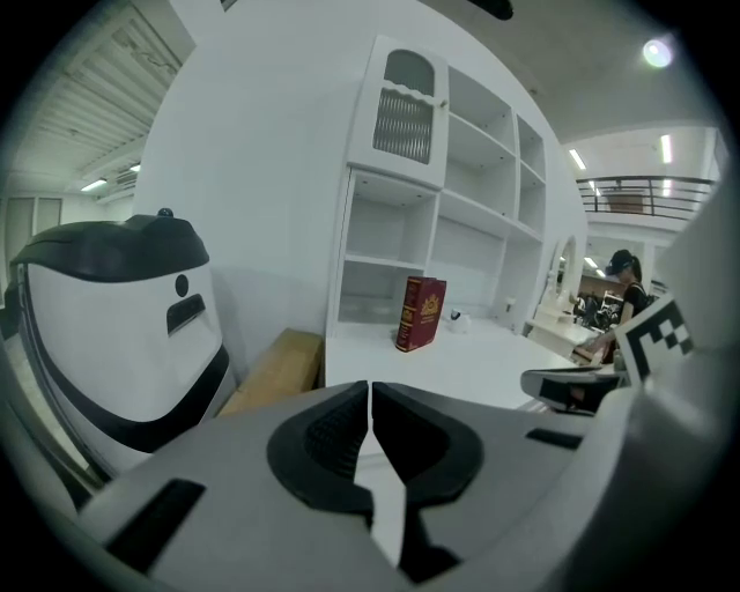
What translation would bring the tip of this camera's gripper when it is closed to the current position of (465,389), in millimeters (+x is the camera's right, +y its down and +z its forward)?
(231, 177, 257)

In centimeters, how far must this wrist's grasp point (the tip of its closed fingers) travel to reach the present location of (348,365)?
33.4

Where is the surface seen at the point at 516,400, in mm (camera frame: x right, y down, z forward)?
(366, 260, 315)

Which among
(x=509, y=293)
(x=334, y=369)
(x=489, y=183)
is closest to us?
(x=334, y=369)

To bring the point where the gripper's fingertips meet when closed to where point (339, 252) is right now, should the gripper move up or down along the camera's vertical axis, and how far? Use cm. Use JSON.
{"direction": "up", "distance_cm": 17.5}

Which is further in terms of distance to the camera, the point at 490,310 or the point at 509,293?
the point at 490,310

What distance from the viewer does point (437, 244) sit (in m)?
0.811

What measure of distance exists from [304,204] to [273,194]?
142 millimetres

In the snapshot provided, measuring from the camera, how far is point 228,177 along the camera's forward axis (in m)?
0.550

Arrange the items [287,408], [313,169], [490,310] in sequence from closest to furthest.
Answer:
[287,408]
[313,169]
[490,310]

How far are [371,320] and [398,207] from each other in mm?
507

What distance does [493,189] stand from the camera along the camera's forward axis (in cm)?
67.1

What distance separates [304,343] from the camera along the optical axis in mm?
644

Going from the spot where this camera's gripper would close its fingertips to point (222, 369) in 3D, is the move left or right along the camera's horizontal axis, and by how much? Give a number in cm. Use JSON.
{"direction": "left", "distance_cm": 54.1}

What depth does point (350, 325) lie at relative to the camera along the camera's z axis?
648mm

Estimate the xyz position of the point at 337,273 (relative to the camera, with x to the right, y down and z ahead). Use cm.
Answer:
(-8.9, -6.4, 49.8)

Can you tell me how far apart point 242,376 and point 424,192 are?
119.9 centimetres

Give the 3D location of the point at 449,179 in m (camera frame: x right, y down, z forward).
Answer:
(0.403, -0.576, 0.729)

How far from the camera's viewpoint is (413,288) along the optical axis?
48.1 cm

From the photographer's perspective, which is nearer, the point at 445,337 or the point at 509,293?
the point at 445,337

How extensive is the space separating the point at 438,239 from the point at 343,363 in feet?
2.354

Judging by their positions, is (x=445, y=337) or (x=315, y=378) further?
(x=445, y=337)

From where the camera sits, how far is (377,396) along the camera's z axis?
0.314 ft

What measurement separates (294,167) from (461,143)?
73.3cm

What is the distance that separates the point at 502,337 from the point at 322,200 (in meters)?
1.043

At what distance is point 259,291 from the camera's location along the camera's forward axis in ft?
2.320

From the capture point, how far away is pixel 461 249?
84.9 cm
